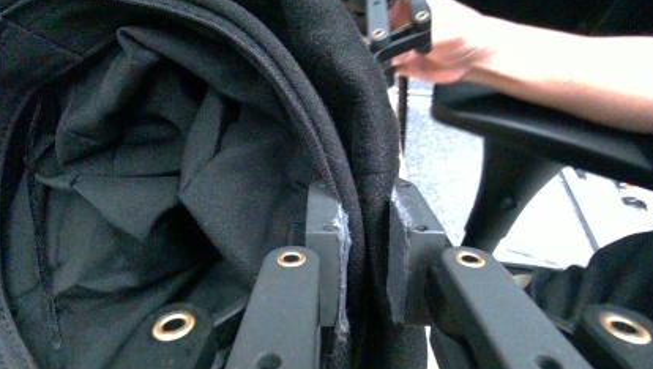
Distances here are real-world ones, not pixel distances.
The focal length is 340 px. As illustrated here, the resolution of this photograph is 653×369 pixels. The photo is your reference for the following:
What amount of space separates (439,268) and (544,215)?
1.29 metres

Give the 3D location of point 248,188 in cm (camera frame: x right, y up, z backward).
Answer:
(-3.5, -0.2, -15.5)

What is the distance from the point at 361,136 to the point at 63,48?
15.1 cm

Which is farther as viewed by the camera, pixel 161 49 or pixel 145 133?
pixel 145 133

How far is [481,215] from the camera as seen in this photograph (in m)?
0.46

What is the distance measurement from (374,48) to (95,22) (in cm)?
12.7

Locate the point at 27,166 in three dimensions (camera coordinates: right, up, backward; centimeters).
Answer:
(-16.0, 1.0, -18.3)

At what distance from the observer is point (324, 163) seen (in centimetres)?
9.5

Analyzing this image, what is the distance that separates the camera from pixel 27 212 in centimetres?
18.5

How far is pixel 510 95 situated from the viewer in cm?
32.7

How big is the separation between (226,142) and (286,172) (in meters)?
0.03

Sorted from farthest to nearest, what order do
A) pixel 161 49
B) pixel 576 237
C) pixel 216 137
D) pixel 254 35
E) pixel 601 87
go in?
pixel 576 237 > pixel 601 87 > pixel 216 137 > pixel 161 49 > pixel 254 35

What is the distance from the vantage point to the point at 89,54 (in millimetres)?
162

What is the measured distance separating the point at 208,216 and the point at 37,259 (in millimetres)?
116

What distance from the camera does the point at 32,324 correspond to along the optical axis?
17.8 cm

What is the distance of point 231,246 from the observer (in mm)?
146

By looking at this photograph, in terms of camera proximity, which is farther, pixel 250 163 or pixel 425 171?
pixel 425 171

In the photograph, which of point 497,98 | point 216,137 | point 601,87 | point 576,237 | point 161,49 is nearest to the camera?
point 161,49

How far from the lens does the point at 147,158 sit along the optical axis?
0.606 feet

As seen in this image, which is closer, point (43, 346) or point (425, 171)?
point (43, 346)

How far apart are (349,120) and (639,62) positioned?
306 millimetres

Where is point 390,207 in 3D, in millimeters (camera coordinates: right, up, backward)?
(18, -6, -95)

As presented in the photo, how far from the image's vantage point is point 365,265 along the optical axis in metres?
0.10
